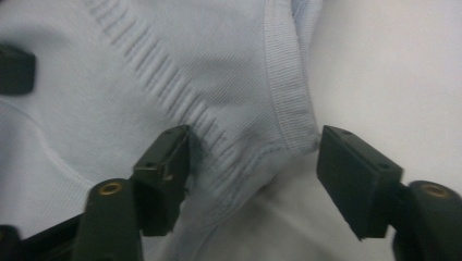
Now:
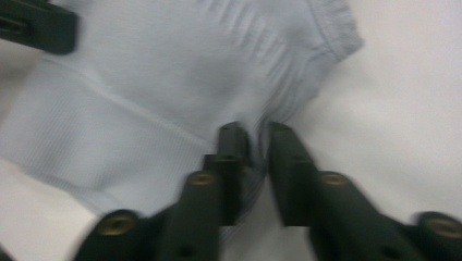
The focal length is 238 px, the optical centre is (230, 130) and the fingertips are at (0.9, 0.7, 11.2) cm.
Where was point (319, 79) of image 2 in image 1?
[270, 176]
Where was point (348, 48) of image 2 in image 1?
[303, 149]
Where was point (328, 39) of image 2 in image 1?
[285, 137]
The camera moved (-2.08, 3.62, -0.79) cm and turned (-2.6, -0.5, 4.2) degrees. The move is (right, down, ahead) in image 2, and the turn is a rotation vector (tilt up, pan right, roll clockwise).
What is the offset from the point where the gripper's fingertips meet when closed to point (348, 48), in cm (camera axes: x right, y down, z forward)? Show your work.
Match in image 1: (303, 149)
Lens distortion: small
Without the rotation = (303, 149) rotated by (2.6, 0.5, -4.2) degrees = (306, 133)
Shift in y = 133 − 48 = 85 px
Pixels from centre = 133 − 130 = 3 px
Depth = (focal length × move down − pixels from centre × move ahead) ÷ shift = (238 × 3.62 − 3 × (-0.79)) ÷ 85 = (861.56 − (-2.37)) ÷ 85 = 863.93 ÷ 85 = 10.2 cm
Right of the camera = (x − centre x) × depth ÷ focal length = (348 − 230) × 10.2 ÷ 238 = 5.1 cm
Down from the camera = (y − centre y) × depth ÷ focal length = (48 − 130) × 10.2 ÷ 238 = -3.5 cm
From the fingertips = (right, down, depth) − fingertips = (5.1, -3.5, 10.2) − (0.9, 0.7, 11.2) = (4.2, -4.2, -1.0) cm
Is that point where the fingertips would close? no
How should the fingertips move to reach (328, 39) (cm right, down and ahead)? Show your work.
Match in image 1: (285, 137)
Lens distortion: small
Without the rotation = (285, 137) rotated by (2.6, 0.5, -4.2) degrees = (287, 122)
Shift in y = 122 − 39 = 83 px
Pixels from centre = 122 − 130 = -8 px
Depth = (focal length × move down − pixels from centre × move ahead) ÷ shift = (238 × 3.62 − (-8) × (-0.79)) ÷ 83 = (861.56 − 6.32) ÷ 83 = 855.24 ÷ 83 = 10.3 cm
Right of the camera = (x − centre x) × depth ÷ focal length = (328 − 230) × 10.3 ÷ 238 = 4.2 cm
Down from the camera = (y − centre y) × depth ÷ focal length = (39 − 130) × 10.3 ÷ 238 = -3.9 cm
From the fingertips = (right, down, depth) − fingertips = (4.2, -3.9, 10.3) − (0.9, 0.7, 11.2) = (3.3, -4.6, -0.9) cm
Is that point where the fingertips would close? no
